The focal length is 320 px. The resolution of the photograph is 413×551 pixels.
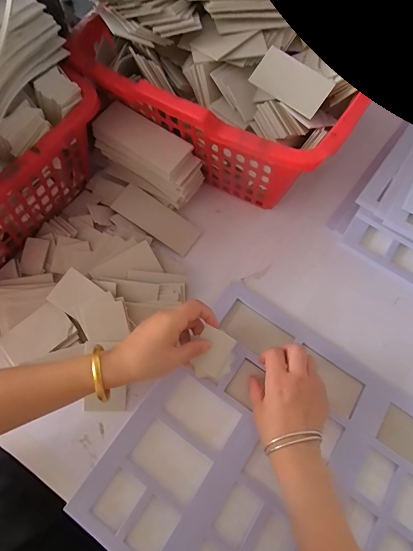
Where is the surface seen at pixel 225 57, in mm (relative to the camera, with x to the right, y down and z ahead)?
(25, -286, 426)

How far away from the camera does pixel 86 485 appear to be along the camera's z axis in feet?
1.240

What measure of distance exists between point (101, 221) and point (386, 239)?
425 mm

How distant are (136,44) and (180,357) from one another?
0.401 meters

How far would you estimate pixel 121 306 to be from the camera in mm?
423

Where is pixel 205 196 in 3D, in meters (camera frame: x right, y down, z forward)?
(-0.002, -0.132, 0.542)

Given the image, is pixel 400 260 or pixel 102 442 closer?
pixel 102 442

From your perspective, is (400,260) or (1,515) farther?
(400,260)

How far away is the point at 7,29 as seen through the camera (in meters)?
0.326

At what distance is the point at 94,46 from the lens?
0.461m

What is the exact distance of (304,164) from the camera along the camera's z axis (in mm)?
377

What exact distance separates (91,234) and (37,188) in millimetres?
92

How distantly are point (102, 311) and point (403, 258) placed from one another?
43.1 cm

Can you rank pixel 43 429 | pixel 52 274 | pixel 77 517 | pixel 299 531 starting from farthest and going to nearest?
pixel 52 274, pixel 43 429, pixel 77 517, pixel 299 531

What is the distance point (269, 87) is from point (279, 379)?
37.3cm

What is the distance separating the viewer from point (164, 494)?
1.244ft

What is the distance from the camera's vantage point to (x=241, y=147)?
391 millimetres

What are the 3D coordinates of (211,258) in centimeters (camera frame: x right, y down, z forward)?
(0.8, -2.8, 53.4)

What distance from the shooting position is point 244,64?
1.423 ft

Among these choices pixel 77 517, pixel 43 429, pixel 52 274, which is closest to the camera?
pixel 77 517

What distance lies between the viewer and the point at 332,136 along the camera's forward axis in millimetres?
385

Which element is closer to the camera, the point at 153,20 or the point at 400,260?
the point at 153,20

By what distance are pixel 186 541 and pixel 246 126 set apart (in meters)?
0.508
